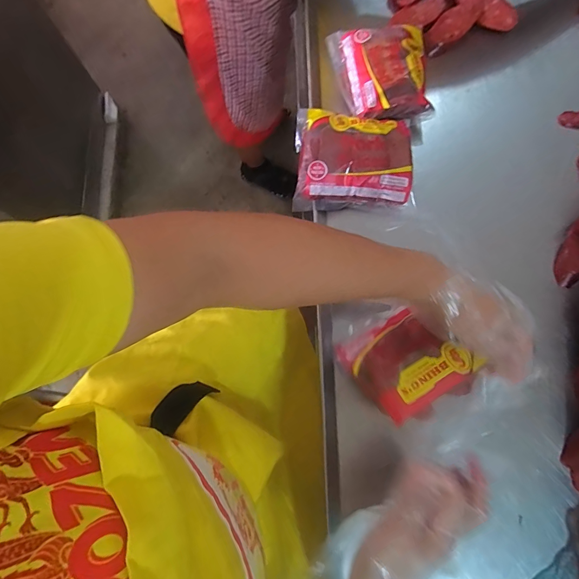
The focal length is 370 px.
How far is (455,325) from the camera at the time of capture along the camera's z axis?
32.5cm

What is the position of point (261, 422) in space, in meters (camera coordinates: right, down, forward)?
(-0.035, 0.167, 0.462)

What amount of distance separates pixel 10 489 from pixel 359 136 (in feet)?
1.37

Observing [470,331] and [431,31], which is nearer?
[470,331]

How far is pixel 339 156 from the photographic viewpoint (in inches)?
16.45

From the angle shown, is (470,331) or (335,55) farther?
(335,55)

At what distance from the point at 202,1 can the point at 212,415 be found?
0.61 meters

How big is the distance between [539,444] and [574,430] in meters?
0.04

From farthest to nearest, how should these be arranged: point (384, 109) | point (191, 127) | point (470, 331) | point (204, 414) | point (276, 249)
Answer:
point (191, 127)
point (384, 109)
point (204, 414)
point (470, 331)
point (276, 249)

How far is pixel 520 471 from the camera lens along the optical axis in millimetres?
394

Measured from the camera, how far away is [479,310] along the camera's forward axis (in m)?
0.32

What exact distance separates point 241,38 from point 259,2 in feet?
0.20

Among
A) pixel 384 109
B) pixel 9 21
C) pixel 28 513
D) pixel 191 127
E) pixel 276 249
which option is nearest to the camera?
pixel 28 513

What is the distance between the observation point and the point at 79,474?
7.38 inches

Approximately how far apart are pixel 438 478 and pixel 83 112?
4.523ft

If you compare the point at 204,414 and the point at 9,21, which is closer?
the point at 204,414

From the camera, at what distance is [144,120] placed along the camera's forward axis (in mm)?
1476

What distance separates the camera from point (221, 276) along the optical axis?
10.33 inches

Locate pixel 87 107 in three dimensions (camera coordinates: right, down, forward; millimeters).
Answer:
(-667, -601, 1210)

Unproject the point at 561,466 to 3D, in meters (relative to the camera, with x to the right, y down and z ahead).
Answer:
(0.288, 0.187, 0.387)

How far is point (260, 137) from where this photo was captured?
92.4 cm

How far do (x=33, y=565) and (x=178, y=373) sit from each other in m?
0.29

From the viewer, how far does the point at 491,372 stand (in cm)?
33.9
